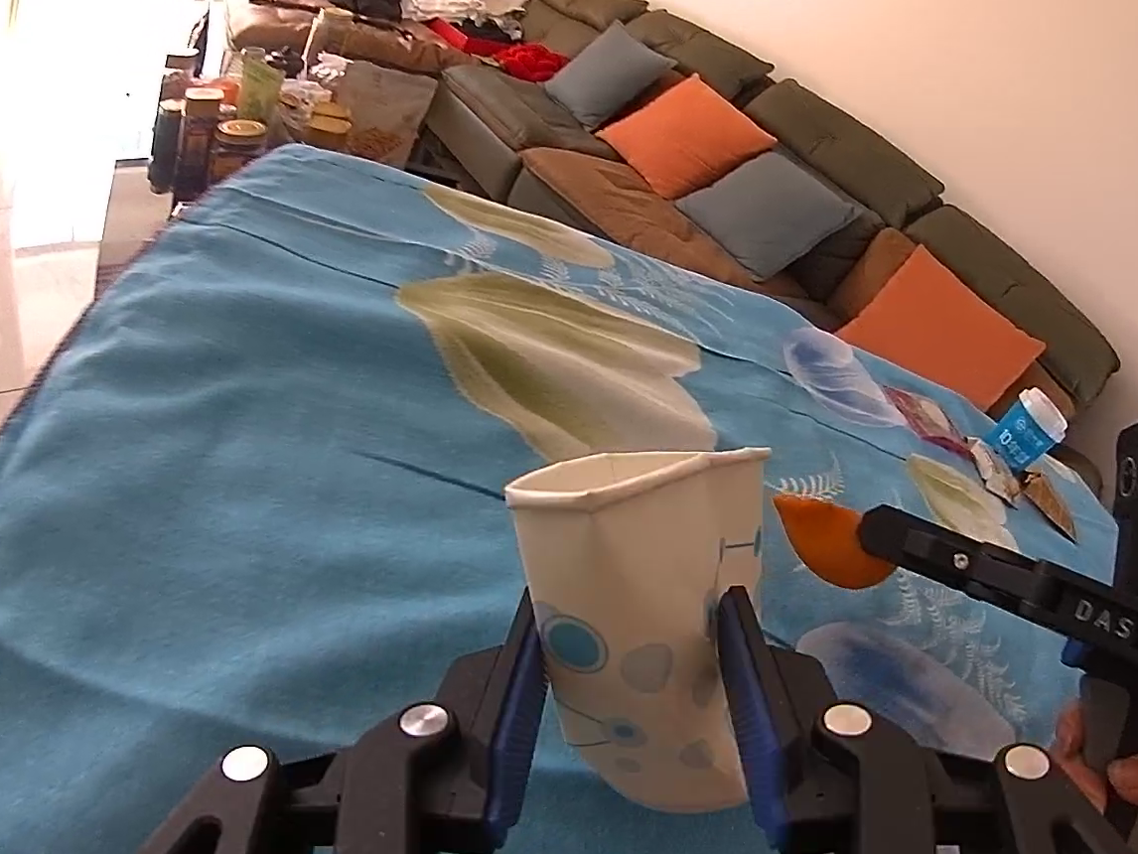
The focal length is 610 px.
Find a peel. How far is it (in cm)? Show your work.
Position in the image: (825, 538)
Opposite edges: (798, 557), (861, 516)
Size in the image = sqrt((861 - 798)^2 + (557 - 516)^2) = 75 px
Physical size ≈ 2.7 cm
Distance = focal length * physical size / size in the image = 610 * 2.7 / 75 = 22.0 cm
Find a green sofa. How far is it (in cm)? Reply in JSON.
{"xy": [845, 149], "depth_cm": 163.8}
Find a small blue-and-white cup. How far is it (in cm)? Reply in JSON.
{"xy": [1030, 430], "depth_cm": 47.1}
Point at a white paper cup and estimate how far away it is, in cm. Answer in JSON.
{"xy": [640, 604], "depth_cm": 9.7}
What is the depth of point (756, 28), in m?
1.959
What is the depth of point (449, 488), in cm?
19.1
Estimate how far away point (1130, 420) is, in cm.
133.1
